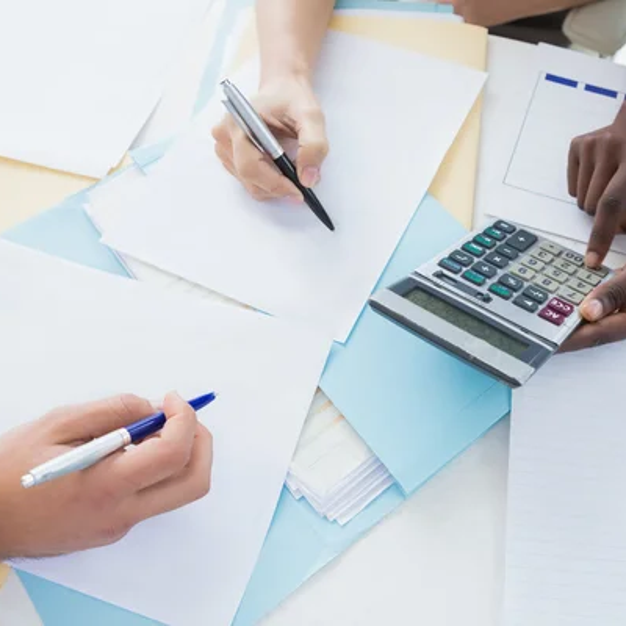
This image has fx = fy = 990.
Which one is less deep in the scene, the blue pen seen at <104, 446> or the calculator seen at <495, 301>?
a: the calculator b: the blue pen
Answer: b
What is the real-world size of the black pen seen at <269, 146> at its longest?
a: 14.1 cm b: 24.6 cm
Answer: a
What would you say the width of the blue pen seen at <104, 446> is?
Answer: 1.2 cm.
